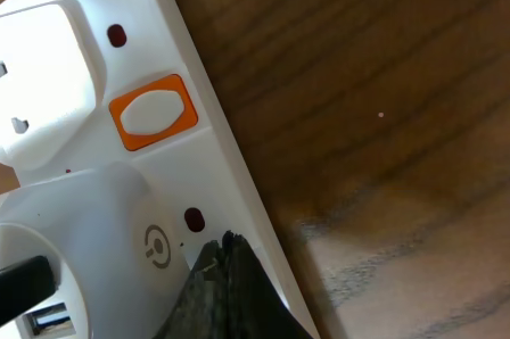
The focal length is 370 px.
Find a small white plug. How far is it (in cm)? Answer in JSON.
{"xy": [26, 73], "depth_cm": 10.7}
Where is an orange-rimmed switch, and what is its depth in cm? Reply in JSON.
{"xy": [153, 112], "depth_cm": 10.2}
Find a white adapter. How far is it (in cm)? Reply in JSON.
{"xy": [88, 93], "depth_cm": 10.1}
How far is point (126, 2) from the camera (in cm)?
10.2
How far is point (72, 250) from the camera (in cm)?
7.2
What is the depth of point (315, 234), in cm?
11.3
